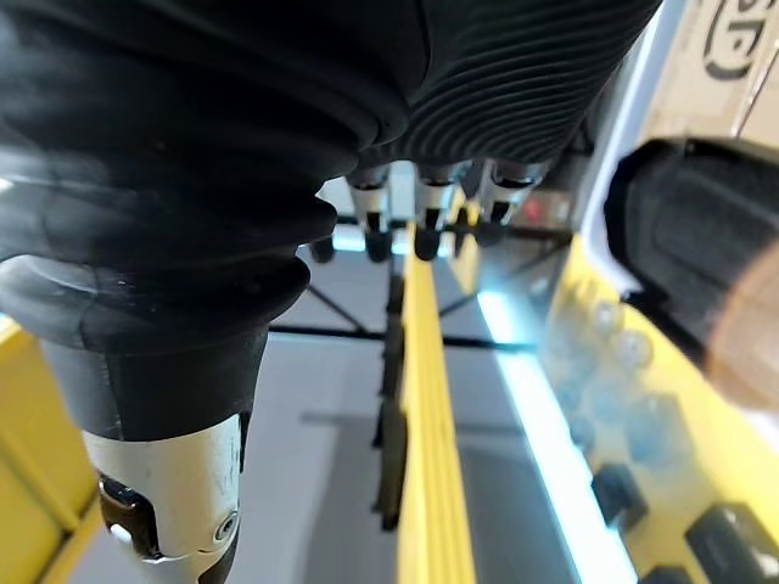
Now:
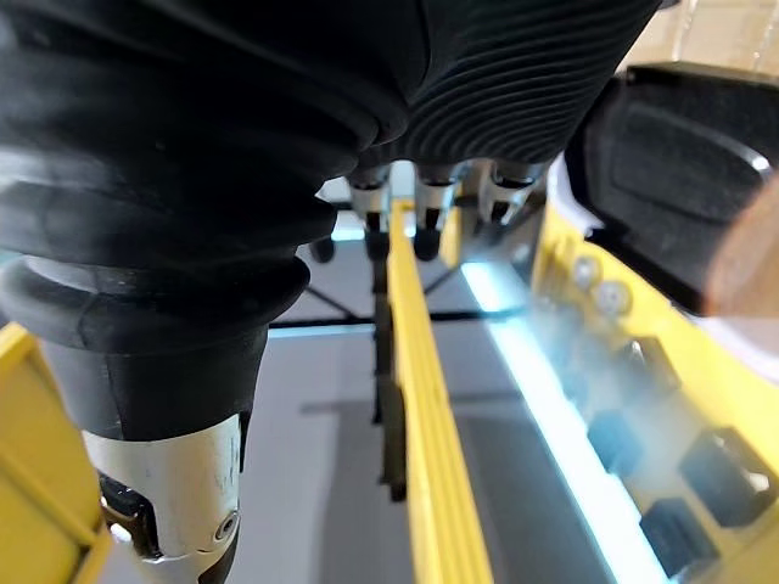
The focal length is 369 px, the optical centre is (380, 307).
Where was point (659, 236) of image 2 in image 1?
[701, 309]
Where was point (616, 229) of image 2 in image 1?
[655, 294]
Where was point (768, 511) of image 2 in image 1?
out of view
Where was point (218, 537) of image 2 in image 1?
on the gripper
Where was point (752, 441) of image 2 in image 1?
[765, 519]
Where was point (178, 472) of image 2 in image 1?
on the gripper
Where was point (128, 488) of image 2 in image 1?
on the gripper
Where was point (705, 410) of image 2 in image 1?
[719, 480]
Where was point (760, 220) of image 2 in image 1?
out of view
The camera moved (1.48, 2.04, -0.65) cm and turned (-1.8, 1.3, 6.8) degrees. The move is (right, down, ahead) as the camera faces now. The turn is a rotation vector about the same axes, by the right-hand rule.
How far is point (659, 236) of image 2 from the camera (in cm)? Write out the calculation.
Match in image 1: (701, 309)
Lens distortion: small
Corrected for the turn = (701, 309) rotated by (1.8, -1.3, -6.8) degrees = (685, 261)
Shift in x = 685 − 659 = 26 px
Pixels from centre = 685 − 380 = 305 px
Depth = (focal length × move right − pixels from centre × move ahead) / shift = (369 × 1.48 − 305 × (-0.65)) / 26 = (546.12 − (-198.25)) / 26 = 744.37 / 26 = 28.6 cm
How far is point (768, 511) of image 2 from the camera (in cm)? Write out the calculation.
Match in image 1: out of view, so can't triangulate
Depth by eye ≈ 47.5 cm
